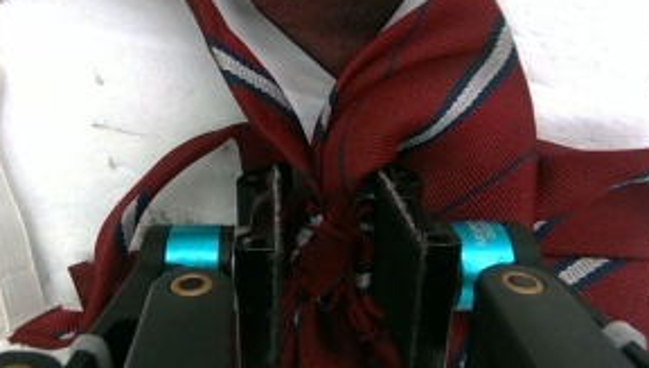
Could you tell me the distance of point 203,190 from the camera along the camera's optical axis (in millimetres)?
101

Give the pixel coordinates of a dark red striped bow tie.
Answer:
(429,107)

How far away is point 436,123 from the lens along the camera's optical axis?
8.7 cm

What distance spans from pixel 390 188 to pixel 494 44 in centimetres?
3.0

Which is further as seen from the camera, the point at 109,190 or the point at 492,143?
the point at 109,190

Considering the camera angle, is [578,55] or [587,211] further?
[578,55]

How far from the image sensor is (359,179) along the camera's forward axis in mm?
89

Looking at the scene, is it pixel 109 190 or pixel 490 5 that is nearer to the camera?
pixel 490 5

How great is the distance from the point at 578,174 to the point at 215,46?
0.226 feet

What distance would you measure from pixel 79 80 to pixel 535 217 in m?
0.11

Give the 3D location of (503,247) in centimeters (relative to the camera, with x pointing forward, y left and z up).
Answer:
(7.8, -2.7, -1.0)

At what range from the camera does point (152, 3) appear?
0.11m

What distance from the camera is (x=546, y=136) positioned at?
111 millimetres

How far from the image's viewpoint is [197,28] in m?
0.11

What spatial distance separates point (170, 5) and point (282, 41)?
0.03 m

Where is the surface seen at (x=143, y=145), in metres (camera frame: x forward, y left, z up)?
(0.116, 0.045, 0.009)

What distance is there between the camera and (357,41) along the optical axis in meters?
0.09

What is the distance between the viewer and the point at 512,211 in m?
0.09
